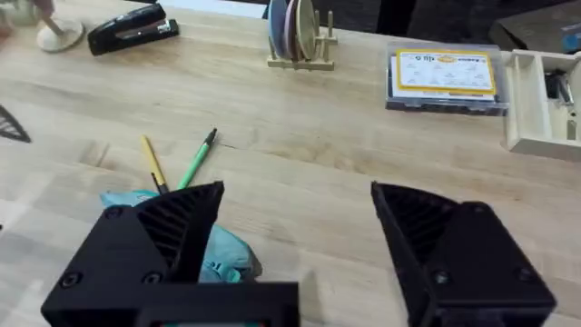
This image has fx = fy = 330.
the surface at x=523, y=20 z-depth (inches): 63.0
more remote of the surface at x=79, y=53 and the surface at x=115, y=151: surface at x=79, y=53
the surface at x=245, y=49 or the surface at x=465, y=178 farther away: surface at x=245, y=49
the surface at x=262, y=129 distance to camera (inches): 23.0
